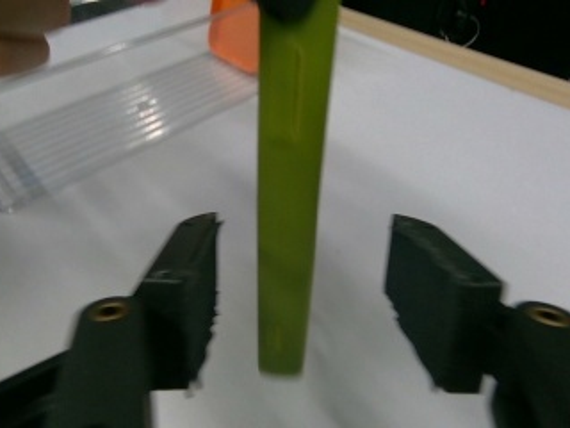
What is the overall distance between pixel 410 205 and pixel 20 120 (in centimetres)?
29.9

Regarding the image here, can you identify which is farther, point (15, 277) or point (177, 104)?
point (177, 104)

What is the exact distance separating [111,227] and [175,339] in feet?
0.581

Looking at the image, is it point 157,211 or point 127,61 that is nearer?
point 157,211

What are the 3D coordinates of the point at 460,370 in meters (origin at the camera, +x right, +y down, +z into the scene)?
(0.034, 0.031, 0.077)

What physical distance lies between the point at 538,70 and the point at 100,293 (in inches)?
58.17

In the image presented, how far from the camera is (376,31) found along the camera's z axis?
42.1cm

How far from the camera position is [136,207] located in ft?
0.773

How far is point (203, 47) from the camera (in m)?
0.387

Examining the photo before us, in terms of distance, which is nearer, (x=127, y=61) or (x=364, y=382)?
(x=364, y=382)

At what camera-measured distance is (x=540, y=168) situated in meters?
0.267

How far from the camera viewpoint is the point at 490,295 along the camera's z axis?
0.072 metres

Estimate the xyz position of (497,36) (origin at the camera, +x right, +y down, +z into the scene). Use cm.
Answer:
(75.5, -63.1, 140.8)

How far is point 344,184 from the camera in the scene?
0.253 metres

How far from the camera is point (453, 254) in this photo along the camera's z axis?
0.083m

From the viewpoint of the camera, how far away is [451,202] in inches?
9.58

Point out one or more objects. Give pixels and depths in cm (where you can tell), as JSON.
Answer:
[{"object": "clear plastic rack", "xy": [93, 125]}, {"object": "orange phone case", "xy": [237, 34], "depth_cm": 33.8}, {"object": "green phone case", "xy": [293, 179]}]

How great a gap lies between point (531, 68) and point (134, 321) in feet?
5.101
